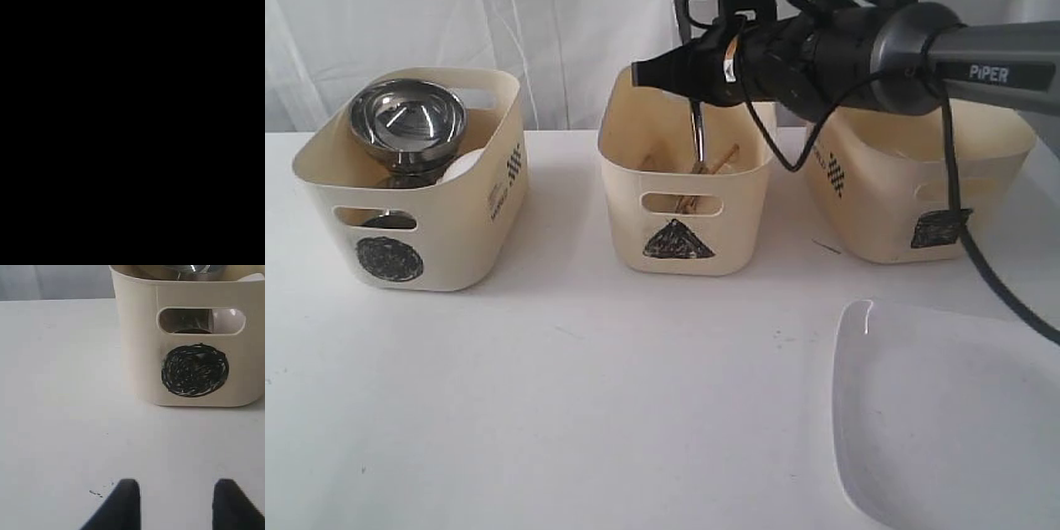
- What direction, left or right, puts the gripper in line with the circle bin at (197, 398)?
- right
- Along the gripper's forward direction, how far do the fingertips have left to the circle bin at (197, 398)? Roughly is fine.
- about 28 centimetres
